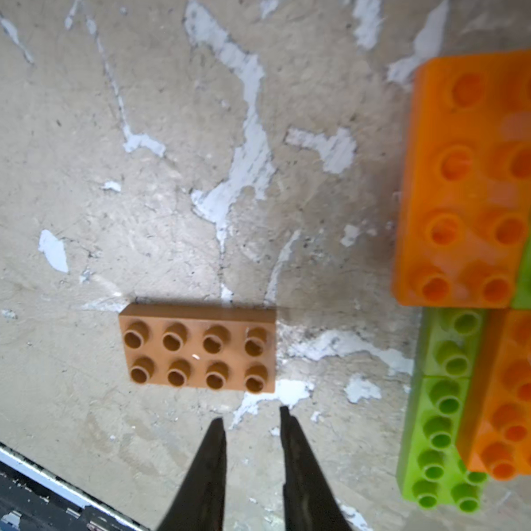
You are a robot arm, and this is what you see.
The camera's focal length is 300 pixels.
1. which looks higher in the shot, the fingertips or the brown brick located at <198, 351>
The brown brick located at <198, 351>.
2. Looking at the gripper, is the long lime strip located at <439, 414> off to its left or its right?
Right.
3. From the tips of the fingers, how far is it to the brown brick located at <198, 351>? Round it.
4 cm.
